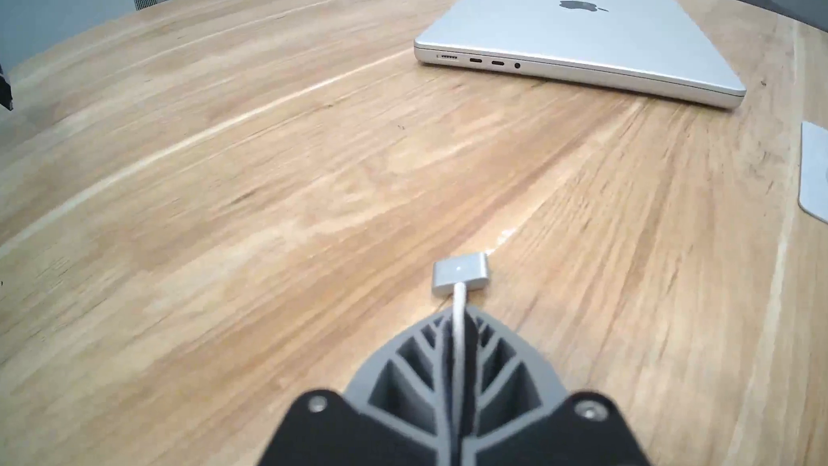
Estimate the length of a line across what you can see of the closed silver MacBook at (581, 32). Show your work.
Actual size ≈ 21.8 cm
Endpoints: (445, 12), (719, 53)
Size in the image = sqrt((719 - 445)^2 + (53 - 12)^2) = 277 px
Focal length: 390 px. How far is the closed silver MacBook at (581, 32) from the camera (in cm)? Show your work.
Depth = focal length * actual size / size in the image = 390 * 21.8 / 277 = 30.7 cm
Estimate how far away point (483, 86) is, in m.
0.245
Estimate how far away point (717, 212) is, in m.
0.158
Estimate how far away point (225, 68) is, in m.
0.274
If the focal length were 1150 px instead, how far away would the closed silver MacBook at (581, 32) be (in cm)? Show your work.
Depth = focal length * actual size / size in the image = 1150 * 21.8 / 277 = 90.5 cm
